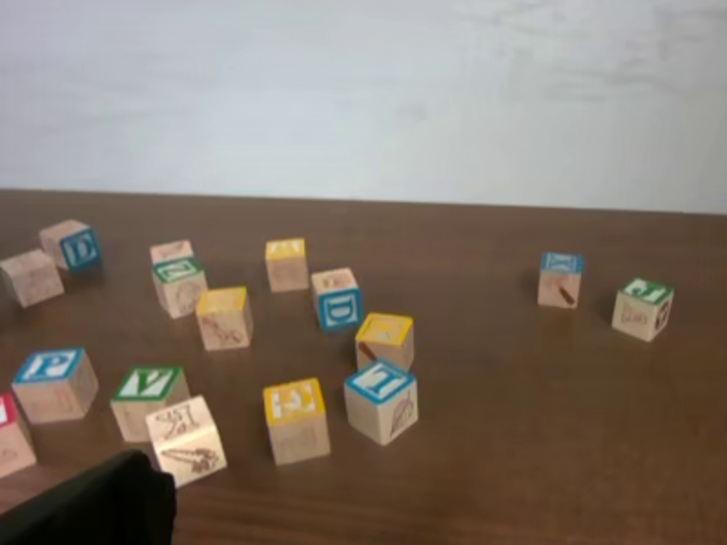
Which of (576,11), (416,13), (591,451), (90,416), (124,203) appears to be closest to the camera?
(591,451)

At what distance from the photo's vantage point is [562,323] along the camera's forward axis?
1.378ft

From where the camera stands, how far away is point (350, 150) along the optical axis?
24.86 inches

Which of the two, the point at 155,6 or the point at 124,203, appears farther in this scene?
the point at 124,203

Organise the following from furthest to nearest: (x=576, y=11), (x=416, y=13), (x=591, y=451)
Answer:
1. (x=416, y=13)
2. (x=576, y=11)
3. (x=591, y=451)

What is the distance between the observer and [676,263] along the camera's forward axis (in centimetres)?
48.2

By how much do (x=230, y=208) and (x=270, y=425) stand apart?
14.95 inches

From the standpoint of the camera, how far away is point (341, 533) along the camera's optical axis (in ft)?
0.937

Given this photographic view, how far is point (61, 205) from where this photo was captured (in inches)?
27.28

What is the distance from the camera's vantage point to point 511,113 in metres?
0.575

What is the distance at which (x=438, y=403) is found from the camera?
35.8cm

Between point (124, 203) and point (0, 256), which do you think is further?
point (124, 203)

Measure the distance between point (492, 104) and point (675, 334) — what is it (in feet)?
0.961

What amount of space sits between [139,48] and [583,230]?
482mm

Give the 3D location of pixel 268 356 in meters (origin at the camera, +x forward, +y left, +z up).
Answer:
(0.416, 0.063, -0.057)

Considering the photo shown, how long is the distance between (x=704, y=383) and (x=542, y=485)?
0.459 ft

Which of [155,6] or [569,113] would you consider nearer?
[569,113]

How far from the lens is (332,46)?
585 mm

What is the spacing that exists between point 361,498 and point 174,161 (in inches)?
19.46

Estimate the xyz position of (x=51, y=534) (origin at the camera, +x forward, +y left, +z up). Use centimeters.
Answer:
(7.3, 3.5, -3.0)

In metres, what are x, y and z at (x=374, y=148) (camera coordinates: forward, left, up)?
(0.625, -0.014, 0.130)

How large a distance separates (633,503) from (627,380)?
0.099 meters

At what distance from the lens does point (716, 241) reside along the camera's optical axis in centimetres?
51.4
